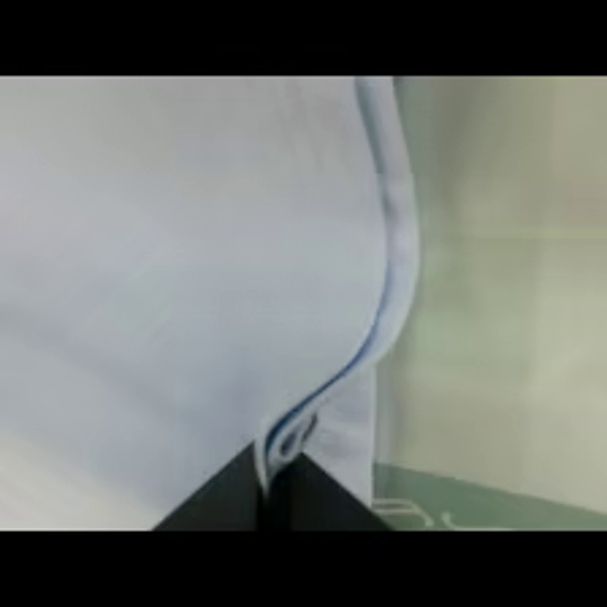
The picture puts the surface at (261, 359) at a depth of twenty-three centimetres.
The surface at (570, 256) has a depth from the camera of sixteen centimetres.
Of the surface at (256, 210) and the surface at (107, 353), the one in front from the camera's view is the surface at (256, 210).
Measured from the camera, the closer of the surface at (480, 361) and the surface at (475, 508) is the surface at (480, 361).
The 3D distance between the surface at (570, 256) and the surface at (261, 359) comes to eleven centimetres.
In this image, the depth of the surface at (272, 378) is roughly twenty-three centimetres.
